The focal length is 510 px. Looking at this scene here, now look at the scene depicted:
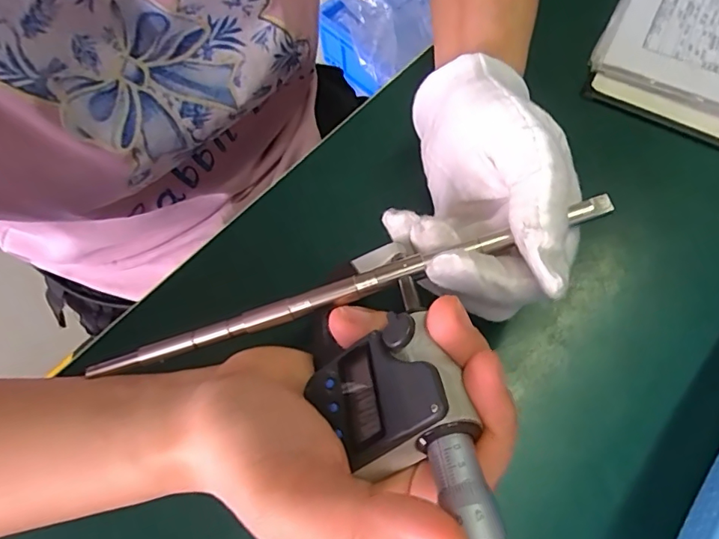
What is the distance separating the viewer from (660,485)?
0.214m

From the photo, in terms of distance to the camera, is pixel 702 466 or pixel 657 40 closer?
pixel 702 466

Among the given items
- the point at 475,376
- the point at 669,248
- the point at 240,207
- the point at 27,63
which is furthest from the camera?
the point at 240,207

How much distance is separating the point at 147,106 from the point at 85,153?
0.036 meters

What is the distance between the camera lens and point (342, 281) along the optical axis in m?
0.199

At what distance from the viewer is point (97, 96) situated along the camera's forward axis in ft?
0.782

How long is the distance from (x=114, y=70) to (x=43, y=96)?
0.110ft

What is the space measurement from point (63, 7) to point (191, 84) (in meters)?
0.066

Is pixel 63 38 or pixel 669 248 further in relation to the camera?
pixel 669 248

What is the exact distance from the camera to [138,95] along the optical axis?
25.1cm

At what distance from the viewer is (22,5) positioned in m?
0.197

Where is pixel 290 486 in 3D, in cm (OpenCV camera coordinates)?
(-1.8, 5.7, 13.6)

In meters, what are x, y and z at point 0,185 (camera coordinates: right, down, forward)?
(-0.163, -0.038, 0.246)

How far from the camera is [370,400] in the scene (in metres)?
0.167

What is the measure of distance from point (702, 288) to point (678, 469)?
0.324ft

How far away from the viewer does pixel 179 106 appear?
0.869 ft

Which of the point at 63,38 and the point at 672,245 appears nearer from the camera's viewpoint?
the point at 63,38

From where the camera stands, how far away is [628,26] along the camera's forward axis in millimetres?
301

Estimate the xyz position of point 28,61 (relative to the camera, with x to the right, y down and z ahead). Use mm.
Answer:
(-128, -80, 208)

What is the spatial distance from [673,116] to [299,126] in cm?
25.6

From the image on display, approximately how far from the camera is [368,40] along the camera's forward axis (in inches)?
32.37

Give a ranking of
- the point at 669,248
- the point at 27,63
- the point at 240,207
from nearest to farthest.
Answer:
1. the point at 27,63
2. the point at 669,248
3. the point at 240,207

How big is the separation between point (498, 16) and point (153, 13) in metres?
0.161
